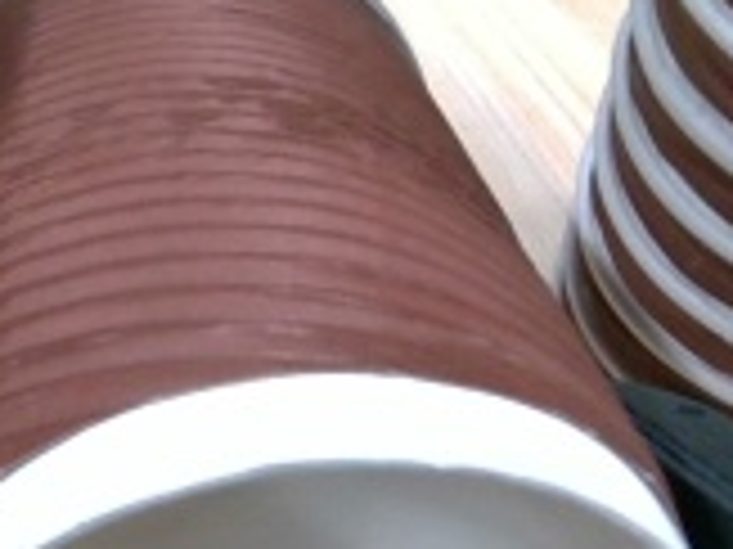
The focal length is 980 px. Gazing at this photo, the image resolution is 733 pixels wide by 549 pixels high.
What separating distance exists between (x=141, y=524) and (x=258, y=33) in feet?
0.179

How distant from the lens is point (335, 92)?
9.2cm

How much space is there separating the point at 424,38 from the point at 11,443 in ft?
0.772

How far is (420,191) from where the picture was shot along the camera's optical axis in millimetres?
82

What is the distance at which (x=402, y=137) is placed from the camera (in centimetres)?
9.0

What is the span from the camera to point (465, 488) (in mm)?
60

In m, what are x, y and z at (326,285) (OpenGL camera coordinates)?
(-0.003, -0.001, -0.066)

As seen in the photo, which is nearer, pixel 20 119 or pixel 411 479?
pixel 411 479

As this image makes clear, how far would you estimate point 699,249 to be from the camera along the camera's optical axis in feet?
0.493

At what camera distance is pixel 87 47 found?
3.64 inches

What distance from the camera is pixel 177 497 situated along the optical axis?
5.3cm

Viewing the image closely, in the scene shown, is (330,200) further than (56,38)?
No

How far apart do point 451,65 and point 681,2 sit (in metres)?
0.134

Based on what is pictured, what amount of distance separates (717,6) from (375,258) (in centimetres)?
7.7

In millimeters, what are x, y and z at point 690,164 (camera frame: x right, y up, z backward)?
(42, 14, -145)

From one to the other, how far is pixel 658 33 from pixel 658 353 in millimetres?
51

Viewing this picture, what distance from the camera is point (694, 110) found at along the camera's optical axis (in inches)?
5.45

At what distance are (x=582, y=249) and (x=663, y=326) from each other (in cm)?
2.6

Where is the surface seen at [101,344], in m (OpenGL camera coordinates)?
(-0.017, -0.004, -0.062)

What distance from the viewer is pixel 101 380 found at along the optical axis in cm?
5.9
